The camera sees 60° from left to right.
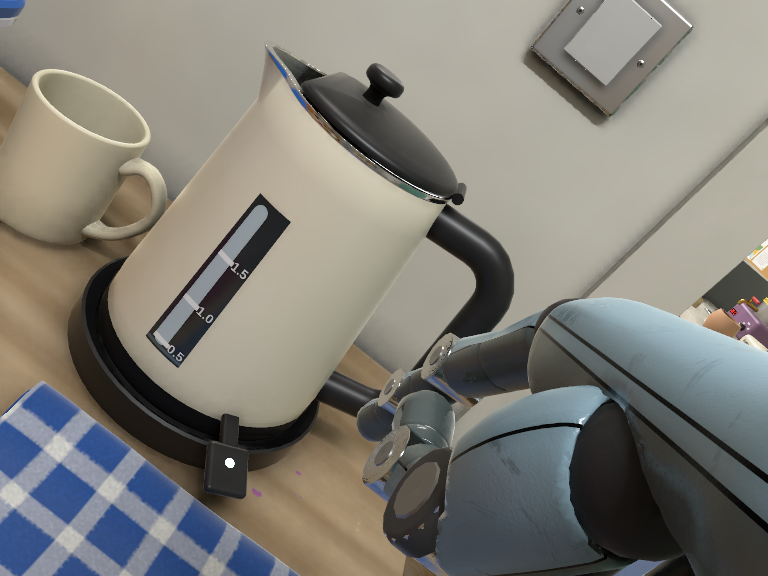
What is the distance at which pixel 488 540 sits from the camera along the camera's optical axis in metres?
0.116

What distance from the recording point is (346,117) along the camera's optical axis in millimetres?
337

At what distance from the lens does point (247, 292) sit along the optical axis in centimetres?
36.2

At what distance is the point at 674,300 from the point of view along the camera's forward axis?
1.862 feet

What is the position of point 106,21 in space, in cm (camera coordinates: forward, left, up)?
(57.8, 24.2, 23.3)

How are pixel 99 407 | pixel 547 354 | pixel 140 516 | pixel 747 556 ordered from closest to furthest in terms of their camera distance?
pixel 747 556
pixel 547 354
pixel 140 516
pixel 99 407

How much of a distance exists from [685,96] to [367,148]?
318 millimetres

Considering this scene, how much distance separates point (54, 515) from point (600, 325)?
0.298 meters

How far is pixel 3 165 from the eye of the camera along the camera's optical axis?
435mm

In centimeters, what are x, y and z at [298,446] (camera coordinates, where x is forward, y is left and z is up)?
(47.7, 6.2, -11.4)

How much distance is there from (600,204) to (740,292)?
2.592m

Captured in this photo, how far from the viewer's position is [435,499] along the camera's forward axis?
0.129 meters

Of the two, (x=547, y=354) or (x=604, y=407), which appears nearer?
(x=604, y=407)

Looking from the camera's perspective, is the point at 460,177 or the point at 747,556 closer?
the point at 747,556

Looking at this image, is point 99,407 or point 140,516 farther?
point 99,407

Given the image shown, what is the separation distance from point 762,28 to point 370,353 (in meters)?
0.423

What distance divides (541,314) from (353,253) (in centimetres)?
20.9

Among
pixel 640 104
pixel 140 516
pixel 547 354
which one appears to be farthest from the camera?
pixel 640 104

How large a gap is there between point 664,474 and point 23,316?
0.407 meters

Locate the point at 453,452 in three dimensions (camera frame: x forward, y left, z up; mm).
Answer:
(128, -13, -32)

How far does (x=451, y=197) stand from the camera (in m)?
0.386

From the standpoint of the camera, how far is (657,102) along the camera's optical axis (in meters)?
0.525

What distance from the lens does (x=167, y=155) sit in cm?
61.3
